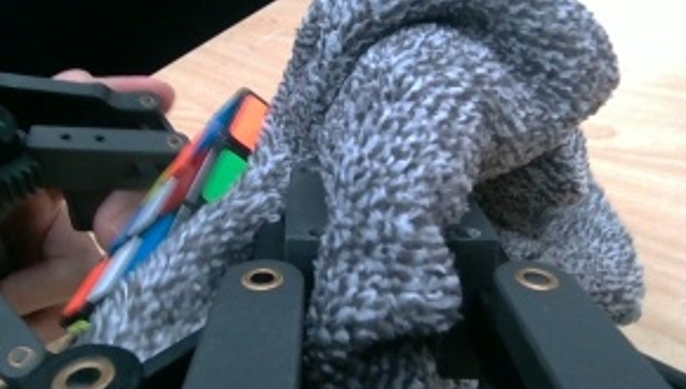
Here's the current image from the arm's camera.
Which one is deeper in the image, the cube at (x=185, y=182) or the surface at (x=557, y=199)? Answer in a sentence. The more distant is the cube at (x=185, y=182).
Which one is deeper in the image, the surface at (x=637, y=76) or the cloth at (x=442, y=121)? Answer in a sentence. The more distant is the surface at (x=637, y=76).
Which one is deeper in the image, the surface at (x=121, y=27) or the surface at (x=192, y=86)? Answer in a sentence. The more distant is the surface at (x=121, y=27).
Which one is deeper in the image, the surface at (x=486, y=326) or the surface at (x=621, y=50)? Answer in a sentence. The more distant is the surface at (x=621, y=50).
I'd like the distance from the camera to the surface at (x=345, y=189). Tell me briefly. Approximately 7.7 centimetres.
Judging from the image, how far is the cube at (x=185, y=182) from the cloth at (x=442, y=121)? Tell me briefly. Approximately 8.7 centimetres.
